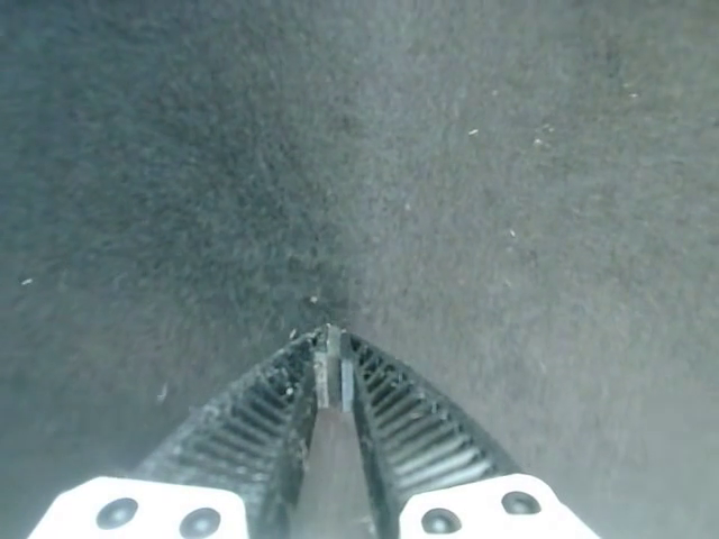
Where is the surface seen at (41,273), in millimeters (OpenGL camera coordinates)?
(-91, -1, -138)

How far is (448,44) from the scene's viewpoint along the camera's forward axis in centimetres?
13.8

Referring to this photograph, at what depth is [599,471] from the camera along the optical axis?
0.547ft

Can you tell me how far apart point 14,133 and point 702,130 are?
19.1 centimetres

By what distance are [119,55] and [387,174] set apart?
0.075 m

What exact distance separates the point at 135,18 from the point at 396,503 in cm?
12.9

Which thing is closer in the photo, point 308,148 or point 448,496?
point 448,496

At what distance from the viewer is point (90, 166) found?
135 mm

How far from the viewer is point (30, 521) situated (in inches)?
5.96

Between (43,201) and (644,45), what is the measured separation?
0.558 feet

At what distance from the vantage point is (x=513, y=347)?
0.156 m

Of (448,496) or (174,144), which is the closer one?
(448,496)

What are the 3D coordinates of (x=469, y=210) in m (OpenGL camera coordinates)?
(0.028, 0.017, -0.146)

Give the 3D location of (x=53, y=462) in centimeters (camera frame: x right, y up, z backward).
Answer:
(-9.4, -5.6, -14.9)

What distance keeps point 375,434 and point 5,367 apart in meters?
0.114

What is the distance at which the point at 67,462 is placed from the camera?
14.9 cm

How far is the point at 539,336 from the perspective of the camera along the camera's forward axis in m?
0.156

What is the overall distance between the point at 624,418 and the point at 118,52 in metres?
0.182

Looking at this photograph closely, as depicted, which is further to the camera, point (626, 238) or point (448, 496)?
point (626, 238)

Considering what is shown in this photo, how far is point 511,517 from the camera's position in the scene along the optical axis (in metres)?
0.073

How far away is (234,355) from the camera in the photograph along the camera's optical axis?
0.486 ft
